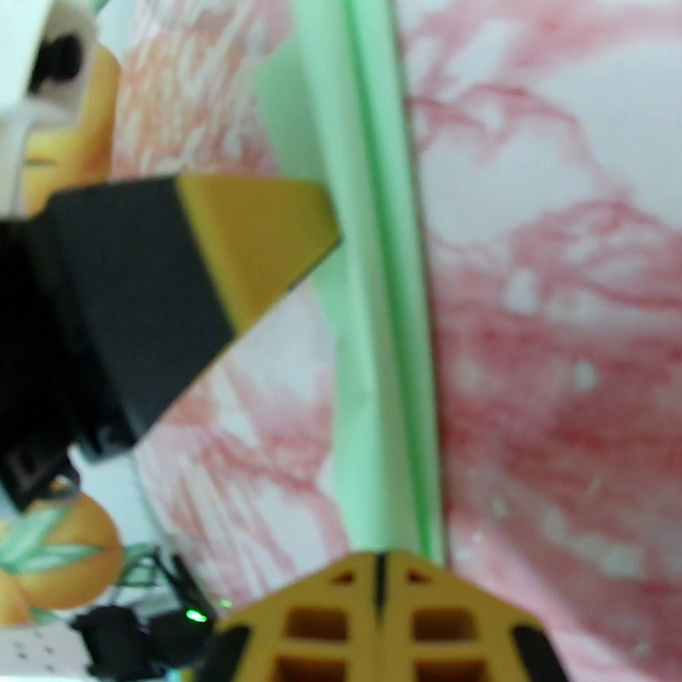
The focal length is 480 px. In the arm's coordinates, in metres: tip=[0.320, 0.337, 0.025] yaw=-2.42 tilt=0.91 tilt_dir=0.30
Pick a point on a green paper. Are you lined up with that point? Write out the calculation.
Green paper: pixel (328, 90)
Spot straight below the gripper: (471, 542)
Offset right in the image ~ -0.036 m
Offset up in the image ~ 0.110 m
Image right, in the arm's axes = (cos(yaw), sin(yaw)) = (cos(-2.42), sin(-2.42)) = (-0.751, -0.661)
Image up, in the arm's axes = (-sin(yaw), cos(yaw)) = (0.661, -0.751)
Move = offset right * image right + offset up * image up = -0.036 * (-0.751, -0.661) + 0.110 * (0.661, -0.751) = (0.100, -0.059) m
Target = tip + move = (0.320, 0.337) + (0.100, -0.059) = (0.420, 0.278) m
Distance to move = sqrt(0.100**2 + (-0.059)**2) = 0.116 m
Lined up (within 0.02 m)? 0.116 >= 0.02, so no
